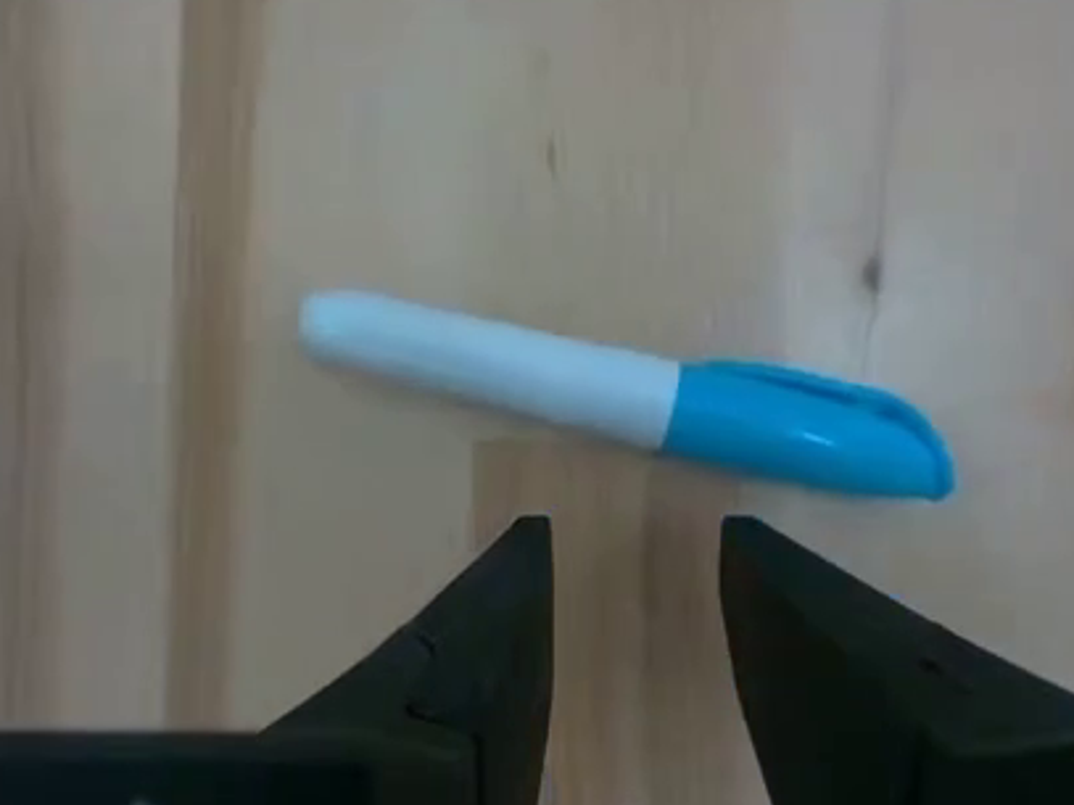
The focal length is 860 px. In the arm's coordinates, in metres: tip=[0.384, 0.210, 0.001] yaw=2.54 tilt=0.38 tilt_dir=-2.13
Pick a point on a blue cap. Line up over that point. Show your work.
Blue cap: pixel (806, 431)
Going straight down, the gripper lands at: (631, 532)
Offset right in the picture ≈ 0.021 m
Offset up in the picture ≈ 0.015 m
Picture right, in the arm's axes = (cos(yaw), sin(yaw)) = (cos(2.54), sin(2.54)) = (-0.824, 0.566)
Picture up, in the arm's axes = (-sin(yaw), cos(yaw)) = (-0.566, -0.824)
Move = offset right × picture right + offset up × picture up = 0.021 × (-0.824, 0.566) + 0.015 × (-0.566, -0.824) = (-0.026, 0.000) m
Target = tip + move = (0.384, 0.210) + (-0.026, 0.000) = (0.358, 0.210) m
Length of the move = √((-0.026)² + 0.000²) = 0.026 m
Lined up already (within 0.02 m)? 0.026 ≥ 0.02, so no
